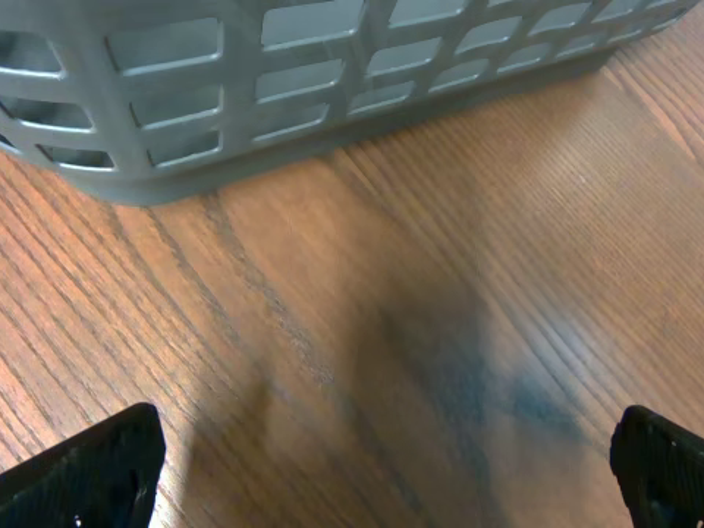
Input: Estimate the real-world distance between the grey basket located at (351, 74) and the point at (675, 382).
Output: Roughly 202 millimeters.
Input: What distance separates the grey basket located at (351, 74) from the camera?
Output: 153 millimeters or so.
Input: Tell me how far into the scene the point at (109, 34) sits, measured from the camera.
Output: Its depth is about 100 millimeters.
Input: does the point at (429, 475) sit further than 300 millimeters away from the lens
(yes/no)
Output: no
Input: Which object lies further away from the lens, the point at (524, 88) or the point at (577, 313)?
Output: It would be the point at (524, 88).
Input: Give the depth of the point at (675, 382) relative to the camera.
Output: Around 214 millimeters.
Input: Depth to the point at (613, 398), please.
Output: Its depth is about 204 millimeters.
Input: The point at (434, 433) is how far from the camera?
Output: 184 millimeters.
